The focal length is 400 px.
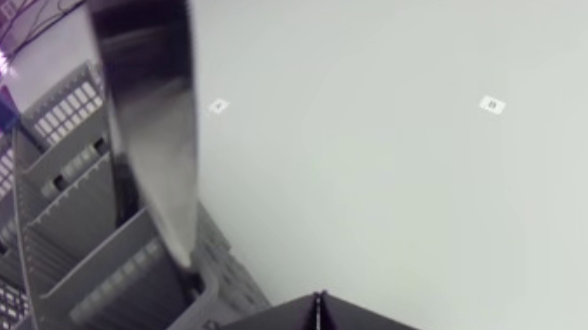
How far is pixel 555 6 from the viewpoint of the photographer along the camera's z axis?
0.33m

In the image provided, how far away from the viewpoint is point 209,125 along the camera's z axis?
1.136 ft

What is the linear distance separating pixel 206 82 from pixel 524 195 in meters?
0.31

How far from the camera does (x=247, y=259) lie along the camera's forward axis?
252 mm

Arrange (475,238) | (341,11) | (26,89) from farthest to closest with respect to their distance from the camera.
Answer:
1. (26,89)
2. (341,11)
3. (475,238)

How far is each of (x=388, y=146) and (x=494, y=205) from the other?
86 millimetres

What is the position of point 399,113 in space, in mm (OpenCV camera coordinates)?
(79, -40, 290)

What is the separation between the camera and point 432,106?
28.6 cm

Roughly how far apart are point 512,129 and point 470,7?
0.559ft

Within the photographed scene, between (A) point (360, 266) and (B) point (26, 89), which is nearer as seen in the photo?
(A) point (360, 266)

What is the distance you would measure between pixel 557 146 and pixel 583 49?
0.13 meters

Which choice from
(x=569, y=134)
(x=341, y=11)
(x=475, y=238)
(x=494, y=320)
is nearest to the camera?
(x=494, y=320)

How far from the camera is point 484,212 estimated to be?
0.730 feet

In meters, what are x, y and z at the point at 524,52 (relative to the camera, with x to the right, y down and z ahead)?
(0.199, -0.103, 0.295)

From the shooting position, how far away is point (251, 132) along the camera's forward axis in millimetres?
323

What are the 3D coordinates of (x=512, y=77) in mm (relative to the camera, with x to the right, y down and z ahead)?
(176, -75, 282)

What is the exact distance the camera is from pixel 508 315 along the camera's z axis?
0.18m

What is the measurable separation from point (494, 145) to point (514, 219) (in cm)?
6.0

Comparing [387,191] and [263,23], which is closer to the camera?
[387,191]

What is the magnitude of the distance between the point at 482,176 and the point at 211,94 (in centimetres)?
25.6

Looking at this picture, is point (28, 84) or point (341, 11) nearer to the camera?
point (341, 11)

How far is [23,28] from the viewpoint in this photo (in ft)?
3.08

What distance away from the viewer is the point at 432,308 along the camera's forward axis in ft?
0.65
